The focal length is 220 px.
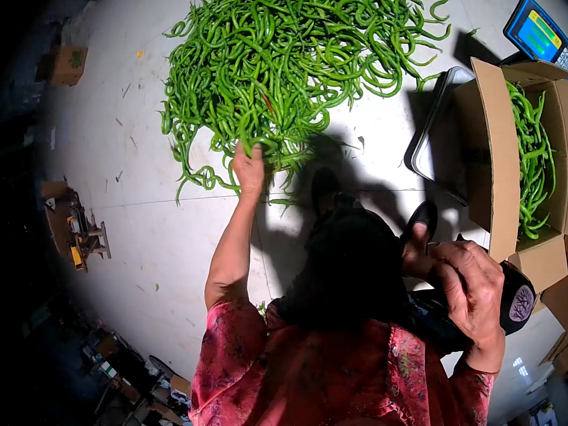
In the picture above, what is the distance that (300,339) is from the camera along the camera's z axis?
0.277 metres

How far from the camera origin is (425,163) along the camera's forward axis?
1.495ft

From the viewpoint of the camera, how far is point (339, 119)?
56.7 centimetres

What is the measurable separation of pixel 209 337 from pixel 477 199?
2.219ft

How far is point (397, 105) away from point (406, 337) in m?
0.581

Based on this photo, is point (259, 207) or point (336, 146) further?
point (259, 207)

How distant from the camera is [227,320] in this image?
281 millimetres

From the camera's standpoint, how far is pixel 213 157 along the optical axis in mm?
703

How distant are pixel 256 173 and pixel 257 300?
0.571 metres

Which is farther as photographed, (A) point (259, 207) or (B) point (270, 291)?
(B) point (270, 291)

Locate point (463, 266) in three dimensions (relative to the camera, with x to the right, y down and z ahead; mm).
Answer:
(159, 49, 143)

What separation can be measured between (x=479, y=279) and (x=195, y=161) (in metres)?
0.827

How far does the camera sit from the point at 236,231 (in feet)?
1.409

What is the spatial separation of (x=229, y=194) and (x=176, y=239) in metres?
0.383

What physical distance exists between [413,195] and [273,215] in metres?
0.446

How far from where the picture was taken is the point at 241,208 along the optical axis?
444 mm

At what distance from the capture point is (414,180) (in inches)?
22.00

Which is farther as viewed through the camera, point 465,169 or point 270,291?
point 270,291

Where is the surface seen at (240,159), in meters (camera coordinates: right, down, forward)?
(-0.095, -0.113, 0.449)

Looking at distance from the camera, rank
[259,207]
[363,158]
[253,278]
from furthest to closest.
1. [253,278]
2. [259,207]
3. [363,158]

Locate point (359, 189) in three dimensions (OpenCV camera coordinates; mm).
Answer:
(215, -69, 603)

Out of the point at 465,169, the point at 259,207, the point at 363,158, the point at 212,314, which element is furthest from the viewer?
the point at 259,207

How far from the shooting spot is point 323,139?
1.930 ft
